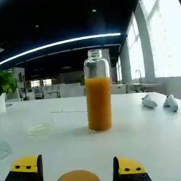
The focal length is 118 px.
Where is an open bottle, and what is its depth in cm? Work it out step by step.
Pixel: (97, 97)
Opposite edges: (85, 91), (110, 89)
Apparent size = √((110 - 85)² + (91 - 89)²) = 25 px
True size ≈ 6.3 cm
Distance from the camera = focal length × true size / apparent size = 118 × 6.3 / 25 = 29.7 cm
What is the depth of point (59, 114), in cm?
53.7
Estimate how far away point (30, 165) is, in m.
0.08
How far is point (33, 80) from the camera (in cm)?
513.6
